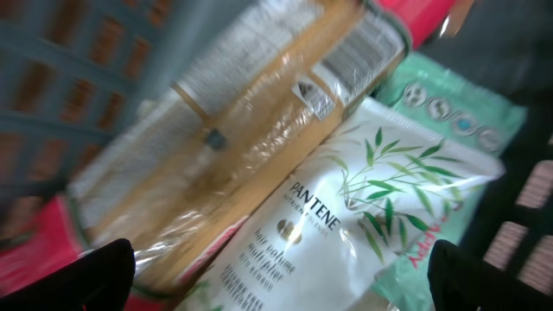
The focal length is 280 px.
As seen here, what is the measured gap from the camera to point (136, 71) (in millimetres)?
176

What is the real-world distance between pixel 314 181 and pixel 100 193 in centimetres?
10.7

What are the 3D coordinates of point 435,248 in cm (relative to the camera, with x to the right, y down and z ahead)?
(5.0, 2.9, 8.9)

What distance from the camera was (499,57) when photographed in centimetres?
16.5

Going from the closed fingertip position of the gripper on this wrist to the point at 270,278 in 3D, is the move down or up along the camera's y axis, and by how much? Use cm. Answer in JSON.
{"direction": "down", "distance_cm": 1.9}

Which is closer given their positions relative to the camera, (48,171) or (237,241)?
(237,241)

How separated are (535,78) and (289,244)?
172mm

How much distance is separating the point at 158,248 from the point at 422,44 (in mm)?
188

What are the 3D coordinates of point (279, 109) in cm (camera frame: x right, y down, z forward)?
(0.1, -2.4, 14.0)

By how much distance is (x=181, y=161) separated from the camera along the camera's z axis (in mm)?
141

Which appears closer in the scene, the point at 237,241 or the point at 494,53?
the point at 237,241

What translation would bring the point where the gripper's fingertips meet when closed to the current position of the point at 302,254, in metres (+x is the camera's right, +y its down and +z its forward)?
(0.012, 0.009, 0.026)

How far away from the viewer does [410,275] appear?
147mm

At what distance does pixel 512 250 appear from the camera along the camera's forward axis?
0.451 feet

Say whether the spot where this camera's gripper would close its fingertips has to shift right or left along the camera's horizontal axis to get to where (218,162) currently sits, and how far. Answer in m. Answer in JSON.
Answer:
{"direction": "left", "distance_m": 0.029}

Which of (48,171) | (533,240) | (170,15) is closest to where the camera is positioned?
(533,240)

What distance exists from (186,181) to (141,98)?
81 mm

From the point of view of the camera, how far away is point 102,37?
0.148m

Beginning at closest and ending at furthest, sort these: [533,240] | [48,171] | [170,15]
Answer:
[533,240] < [48,171] < [170,15]

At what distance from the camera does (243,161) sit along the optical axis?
13.8 centimetres

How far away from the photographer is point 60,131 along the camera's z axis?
0.150m

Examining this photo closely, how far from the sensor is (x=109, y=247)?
0.276 feet

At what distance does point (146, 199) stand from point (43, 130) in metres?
0.065

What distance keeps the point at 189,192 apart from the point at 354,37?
115 mm

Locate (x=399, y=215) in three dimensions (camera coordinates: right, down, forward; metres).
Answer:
(0.054, 0.026, 0.125)

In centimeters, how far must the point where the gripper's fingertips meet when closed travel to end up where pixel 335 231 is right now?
3.9

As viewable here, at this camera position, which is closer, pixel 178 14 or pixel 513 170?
pixel 513 170
